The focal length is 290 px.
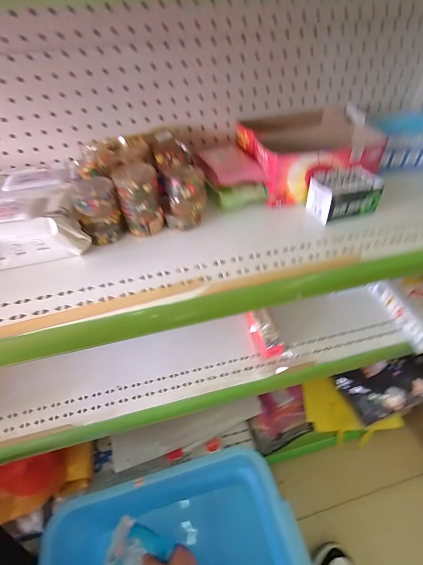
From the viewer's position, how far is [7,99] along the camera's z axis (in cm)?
44.5

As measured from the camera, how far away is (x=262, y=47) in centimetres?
47.1

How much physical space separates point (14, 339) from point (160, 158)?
0.330 metres

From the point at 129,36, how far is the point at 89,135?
0.163 meters

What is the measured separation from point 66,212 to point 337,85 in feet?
1.745

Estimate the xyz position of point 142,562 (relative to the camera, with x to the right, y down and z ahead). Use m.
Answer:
(-0.116, 0.471, 0.482)

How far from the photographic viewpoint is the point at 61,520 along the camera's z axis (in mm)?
576

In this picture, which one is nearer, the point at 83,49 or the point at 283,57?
the point at 83,49

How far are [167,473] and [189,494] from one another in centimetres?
19.9

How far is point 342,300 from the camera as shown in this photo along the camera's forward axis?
0.707 metres

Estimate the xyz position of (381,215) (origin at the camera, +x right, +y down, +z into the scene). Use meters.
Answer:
(0.262, -0.104, 0.442)

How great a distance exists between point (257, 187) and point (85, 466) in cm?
67.1

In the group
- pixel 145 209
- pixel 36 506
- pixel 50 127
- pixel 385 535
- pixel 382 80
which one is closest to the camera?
pixel 145 209

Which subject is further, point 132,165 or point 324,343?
point 324,343

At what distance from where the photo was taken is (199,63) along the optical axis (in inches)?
18.44

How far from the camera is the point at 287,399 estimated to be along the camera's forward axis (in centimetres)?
79.9

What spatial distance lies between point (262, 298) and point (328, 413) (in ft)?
1.918

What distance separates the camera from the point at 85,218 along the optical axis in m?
0.401

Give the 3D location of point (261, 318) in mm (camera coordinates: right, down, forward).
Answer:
(106, 77, 608)

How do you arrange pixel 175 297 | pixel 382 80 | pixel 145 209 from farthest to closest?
pixel 382 80
pixel 145 209
pixel 175 297

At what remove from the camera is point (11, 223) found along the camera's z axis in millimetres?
358

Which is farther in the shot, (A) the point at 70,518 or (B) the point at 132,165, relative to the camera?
(A) the point at 70,518

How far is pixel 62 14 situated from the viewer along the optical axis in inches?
15.75
